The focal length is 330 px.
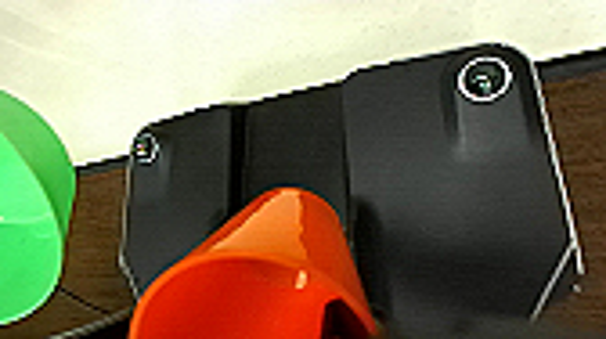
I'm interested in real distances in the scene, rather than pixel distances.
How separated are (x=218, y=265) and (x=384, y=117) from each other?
33.7 centimetres

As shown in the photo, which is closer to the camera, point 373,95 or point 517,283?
point 517,283

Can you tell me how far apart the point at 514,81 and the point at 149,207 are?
22.82 inches

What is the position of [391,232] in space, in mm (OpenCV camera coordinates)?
(108, 77, 396)

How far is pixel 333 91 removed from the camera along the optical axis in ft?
1.683

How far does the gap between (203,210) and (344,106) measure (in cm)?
27.7

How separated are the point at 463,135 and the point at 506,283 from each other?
16.9 cm

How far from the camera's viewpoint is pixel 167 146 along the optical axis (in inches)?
23.04

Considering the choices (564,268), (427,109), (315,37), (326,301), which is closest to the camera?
(326,301)

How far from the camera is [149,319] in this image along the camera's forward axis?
10.5cm

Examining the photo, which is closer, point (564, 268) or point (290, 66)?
point (564, 268)

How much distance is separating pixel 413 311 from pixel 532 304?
0.118m

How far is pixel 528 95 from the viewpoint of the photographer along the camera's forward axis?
0.366 m

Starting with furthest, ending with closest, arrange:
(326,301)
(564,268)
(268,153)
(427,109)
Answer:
(268,153) → (427,109) → (564,268) → (326,301)

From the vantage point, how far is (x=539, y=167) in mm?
354

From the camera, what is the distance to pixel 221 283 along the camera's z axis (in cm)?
14.8

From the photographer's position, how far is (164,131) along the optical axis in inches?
23.38

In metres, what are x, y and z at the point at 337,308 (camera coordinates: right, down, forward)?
(0.011, 0.044, 0.103)

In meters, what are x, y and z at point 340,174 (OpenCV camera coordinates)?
(0.055, 0.008, 0.464)

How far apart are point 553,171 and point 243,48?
747mm

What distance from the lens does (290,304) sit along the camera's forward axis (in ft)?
0.545

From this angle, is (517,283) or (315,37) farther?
(315,37)

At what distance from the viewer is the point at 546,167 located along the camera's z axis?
1.152ft
